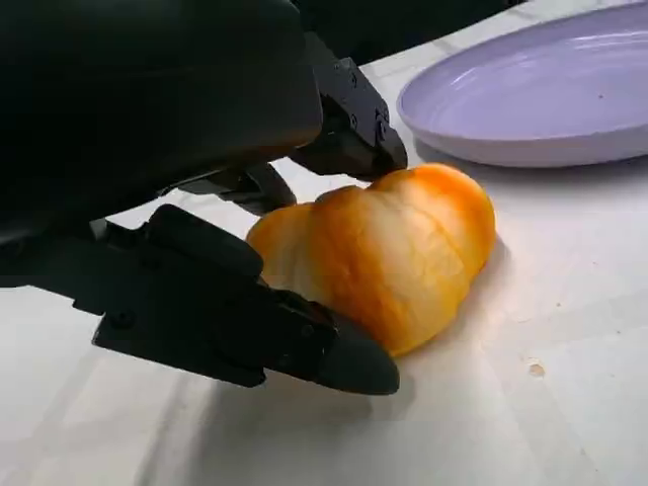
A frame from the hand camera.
At what distance from the camera does the point at column 487, row 226 appear in m? -> 0.139
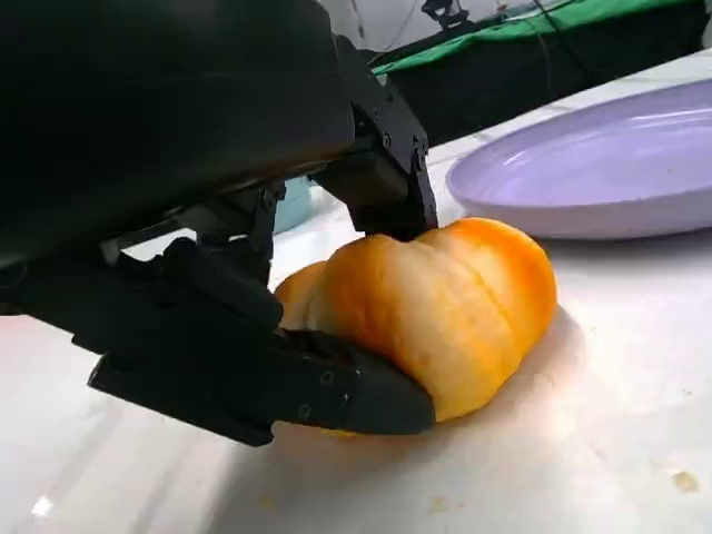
At what distance from the camera does the point at column 639, row 396 appear in m? -> 0.115
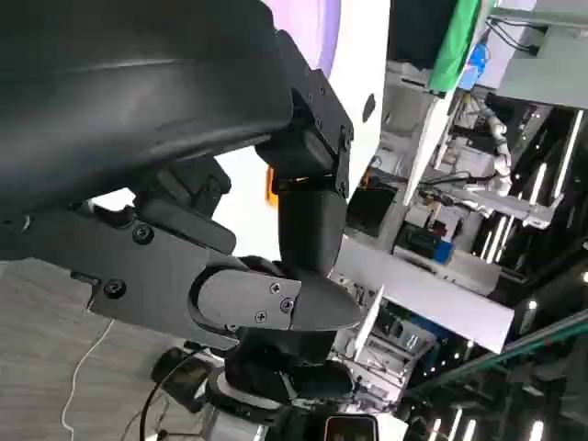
At what distance from the camera does the point at column 478, row 268 appear in m? -> 4.488
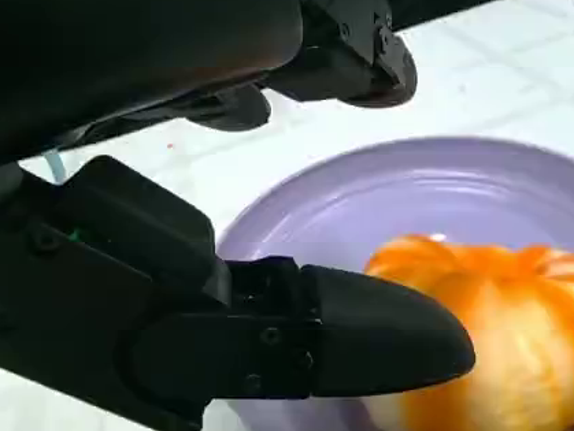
At what distance from the camera does the point at column 541, row 21 appear in m? -> 0.477
